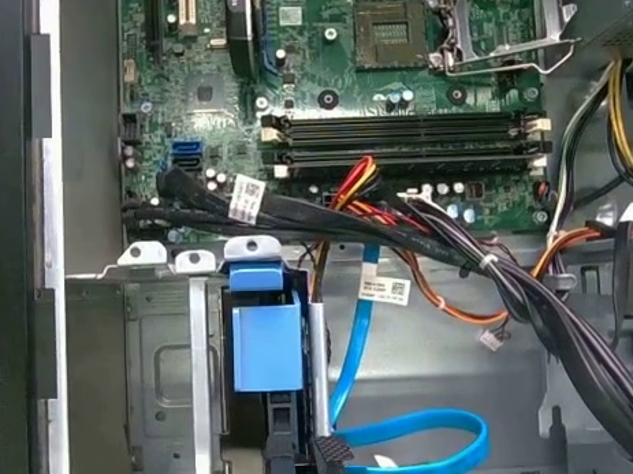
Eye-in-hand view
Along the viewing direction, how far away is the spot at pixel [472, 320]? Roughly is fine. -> approximately 31cm
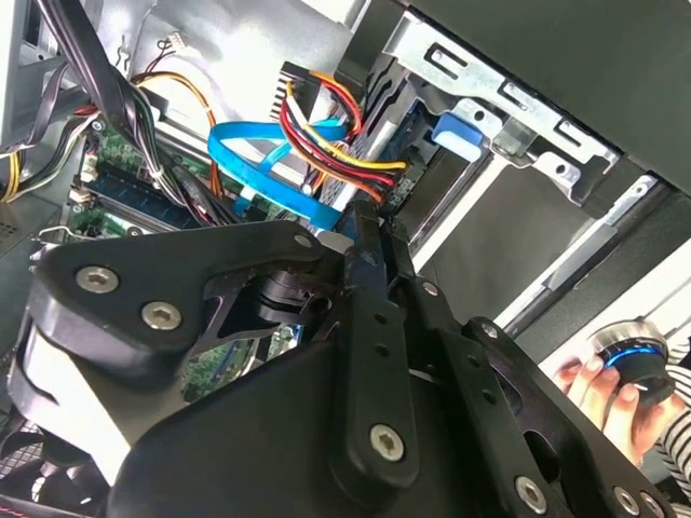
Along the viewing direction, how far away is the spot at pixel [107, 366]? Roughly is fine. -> approximately 7cm
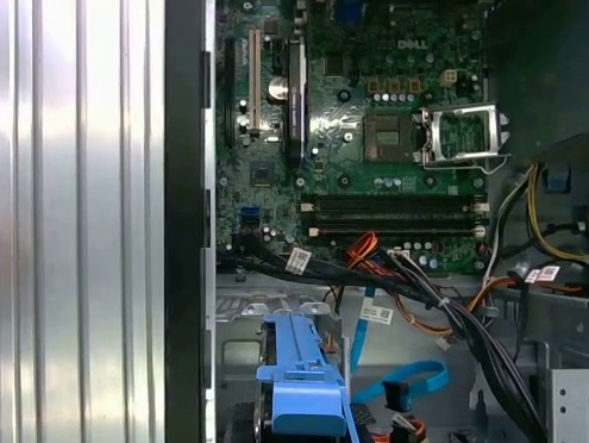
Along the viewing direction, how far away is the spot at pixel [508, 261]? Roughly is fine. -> approximately 43cm
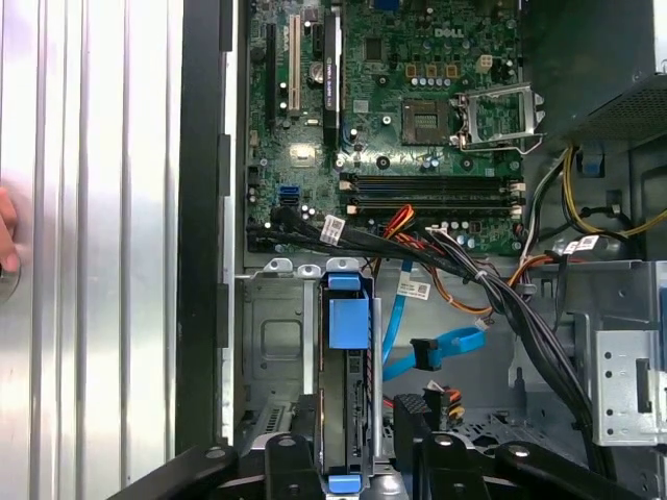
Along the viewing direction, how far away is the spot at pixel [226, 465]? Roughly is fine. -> approximately 10cm
